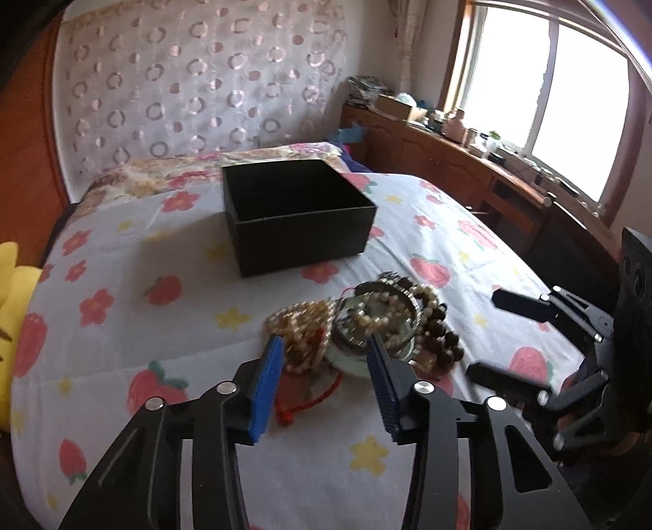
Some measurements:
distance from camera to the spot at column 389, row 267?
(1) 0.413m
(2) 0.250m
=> (2)
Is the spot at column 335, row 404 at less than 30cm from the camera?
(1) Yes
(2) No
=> (1)
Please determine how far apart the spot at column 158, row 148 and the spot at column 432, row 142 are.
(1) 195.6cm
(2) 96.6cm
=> (1)
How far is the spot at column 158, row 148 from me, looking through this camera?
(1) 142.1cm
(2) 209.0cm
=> (1)
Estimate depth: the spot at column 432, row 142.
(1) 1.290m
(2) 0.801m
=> (1)
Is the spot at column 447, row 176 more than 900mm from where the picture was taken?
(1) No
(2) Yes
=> (2)
